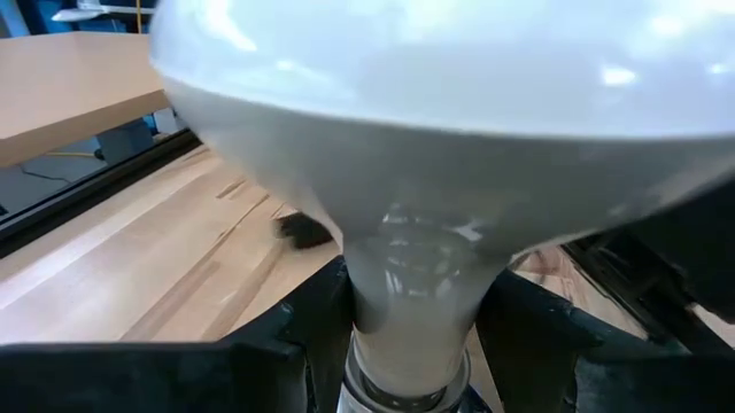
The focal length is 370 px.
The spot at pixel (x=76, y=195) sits 37.9 centimetres from the camera.
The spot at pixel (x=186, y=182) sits 42.9 centimetres from the camera.
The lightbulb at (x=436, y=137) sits 4.7 centimetres from the camera.
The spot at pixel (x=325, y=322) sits 7.1 centimetres from the camera.
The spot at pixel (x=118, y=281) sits 28.3 centimetres from the camera.
